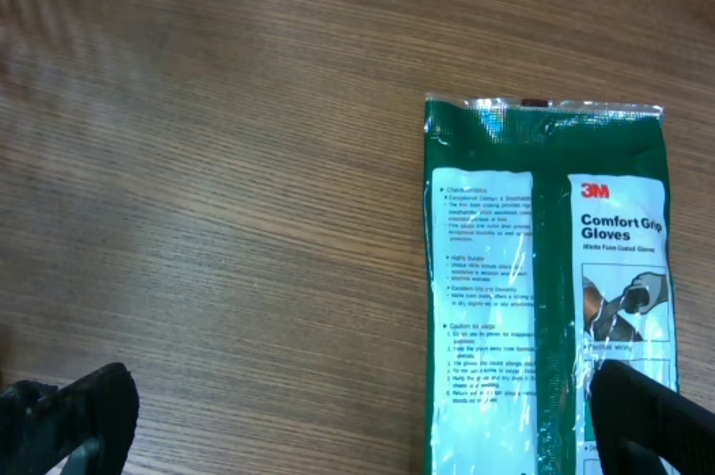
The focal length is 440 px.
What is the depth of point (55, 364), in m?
0.219
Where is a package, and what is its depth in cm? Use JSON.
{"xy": [548, 196], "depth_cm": 23.0}
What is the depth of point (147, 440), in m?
0.217
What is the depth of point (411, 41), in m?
0.251
